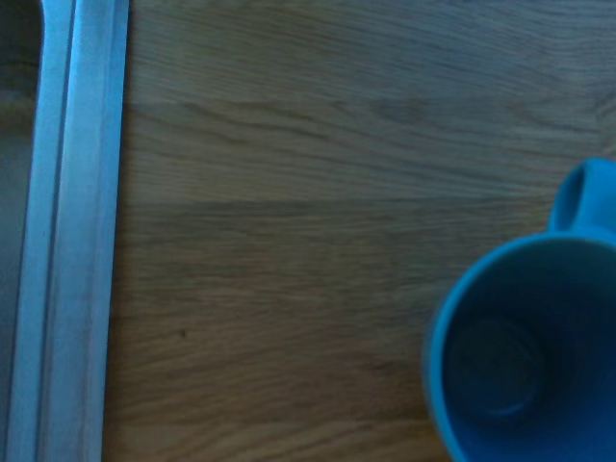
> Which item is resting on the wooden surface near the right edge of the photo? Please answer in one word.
Mug
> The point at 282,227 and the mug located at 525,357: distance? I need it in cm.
12.3
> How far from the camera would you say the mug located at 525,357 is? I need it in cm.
25.5
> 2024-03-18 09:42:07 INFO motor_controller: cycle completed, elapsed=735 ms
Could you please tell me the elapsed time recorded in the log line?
735 ms
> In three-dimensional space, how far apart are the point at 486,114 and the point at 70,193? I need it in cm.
19.6
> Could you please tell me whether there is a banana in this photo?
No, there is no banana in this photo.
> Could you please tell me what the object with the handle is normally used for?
It is normally used for drinking beverages such as coffee or tea.
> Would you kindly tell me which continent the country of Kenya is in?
Kenya is in Africa.
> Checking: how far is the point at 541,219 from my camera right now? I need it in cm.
27.2
